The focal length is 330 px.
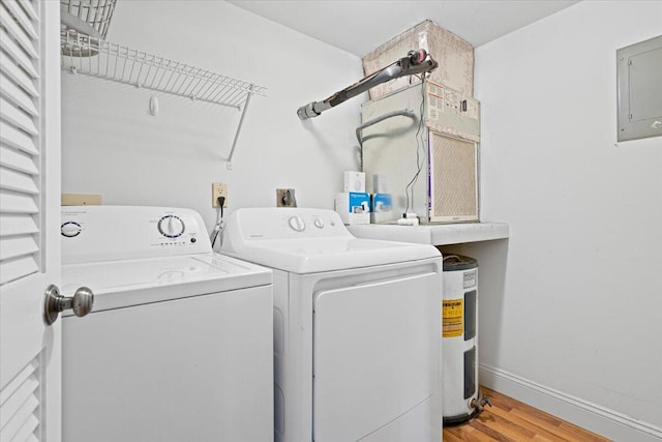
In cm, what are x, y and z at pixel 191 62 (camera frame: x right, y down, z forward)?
(-67, -76, 157)

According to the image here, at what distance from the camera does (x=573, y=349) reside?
1.72m

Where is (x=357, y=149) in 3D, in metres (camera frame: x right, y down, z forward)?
(0.18, -0.49, 2.24)

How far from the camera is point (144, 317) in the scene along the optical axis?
780 mm

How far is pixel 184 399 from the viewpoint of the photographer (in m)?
0.83

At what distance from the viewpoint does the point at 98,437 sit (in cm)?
73

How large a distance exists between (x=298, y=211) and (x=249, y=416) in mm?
955

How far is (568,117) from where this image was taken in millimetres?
1740

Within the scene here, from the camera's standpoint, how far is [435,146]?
1837 millimetres

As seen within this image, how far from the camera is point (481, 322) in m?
2.13

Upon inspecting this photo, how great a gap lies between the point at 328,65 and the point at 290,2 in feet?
1.55

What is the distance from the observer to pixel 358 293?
1099mm

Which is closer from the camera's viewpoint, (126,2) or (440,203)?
(126,2)

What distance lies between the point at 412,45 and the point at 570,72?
85 centimetres

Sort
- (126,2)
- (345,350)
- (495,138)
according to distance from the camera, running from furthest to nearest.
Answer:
1. (495,138)
2. (126,2)
3. (345,350)

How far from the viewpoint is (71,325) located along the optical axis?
700mm

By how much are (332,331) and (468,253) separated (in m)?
1.48

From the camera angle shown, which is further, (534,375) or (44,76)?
(534,375)

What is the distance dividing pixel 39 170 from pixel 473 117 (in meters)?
2.15

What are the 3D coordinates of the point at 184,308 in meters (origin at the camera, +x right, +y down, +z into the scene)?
(-0.37, 0.22, 0.83)

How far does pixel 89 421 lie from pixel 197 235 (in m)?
0.75

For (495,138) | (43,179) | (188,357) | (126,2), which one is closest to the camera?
(43,179)
